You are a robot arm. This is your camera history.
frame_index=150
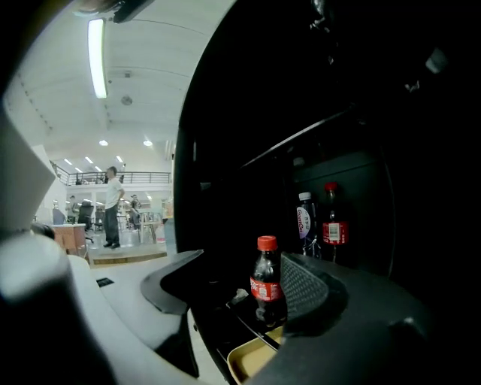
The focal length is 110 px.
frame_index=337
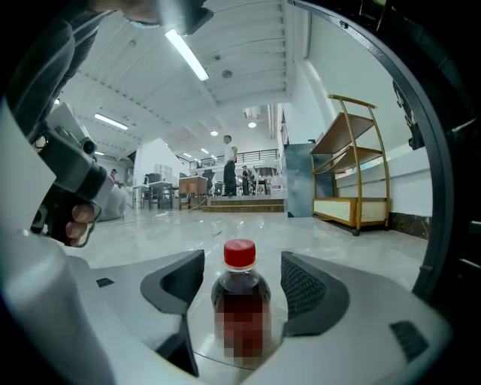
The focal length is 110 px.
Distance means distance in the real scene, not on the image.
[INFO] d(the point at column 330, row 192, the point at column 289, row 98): 270.4 centimetres.
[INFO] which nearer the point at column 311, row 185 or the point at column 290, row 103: The point at column 311, row 185.
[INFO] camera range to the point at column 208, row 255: 37.8 centimetres.
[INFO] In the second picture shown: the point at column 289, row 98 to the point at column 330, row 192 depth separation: 119.2 centimetres.
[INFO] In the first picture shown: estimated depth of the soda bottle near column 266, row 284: 13.0 centimetres.
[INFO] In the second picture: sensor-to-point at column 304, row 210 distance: 110.3 centimetres.
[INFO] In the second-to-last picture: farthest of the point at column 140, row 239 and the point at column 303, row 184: The point at column 140, row 239.
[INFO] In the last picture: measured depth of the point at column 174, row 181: 404.2 centimetres.
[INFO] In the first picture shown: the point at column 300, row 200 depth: 25.7 centimetres.
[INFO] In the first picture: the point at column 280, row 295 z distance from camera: 11.9 centimetres.
